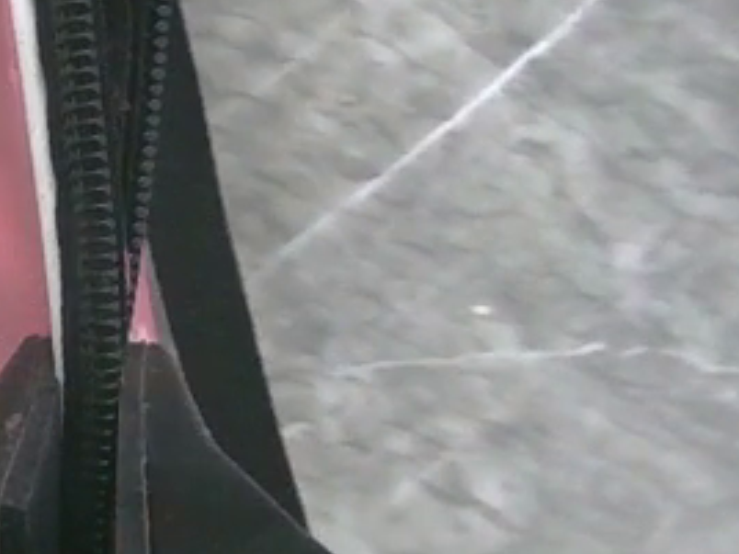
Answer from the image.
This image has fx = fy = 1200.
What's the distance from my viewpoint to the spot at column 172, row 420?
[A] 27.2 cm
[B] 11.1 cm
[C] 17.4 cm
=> [B] 11.1 cm
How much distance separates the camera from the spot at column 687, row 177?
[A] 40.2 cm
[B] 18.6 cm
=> [A] 40.2 cm
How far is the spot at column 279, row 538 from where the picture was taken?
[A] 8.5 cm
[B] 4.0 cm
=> [A] 8.5 cm
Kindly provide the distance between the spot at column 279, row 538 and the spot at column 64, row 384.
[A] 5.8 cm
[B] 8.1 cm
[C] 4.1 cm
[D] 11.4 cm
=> [C] 4.1 cm
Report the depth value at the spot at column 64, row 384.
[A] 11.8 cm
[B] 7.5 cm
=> [A] 11.8 cm
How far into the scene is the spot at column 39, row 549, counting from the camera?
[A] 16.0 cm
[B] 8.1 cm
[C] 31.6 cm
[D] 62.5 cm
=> [B] 8.1 cm
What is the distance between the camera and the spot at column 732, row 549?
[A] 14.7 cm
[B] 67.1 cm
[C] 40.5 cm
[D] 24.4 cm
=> [C] 40.5 cm
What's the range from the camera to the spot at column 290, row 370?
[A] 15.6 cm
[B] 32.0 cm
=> [B] 32.0 cm
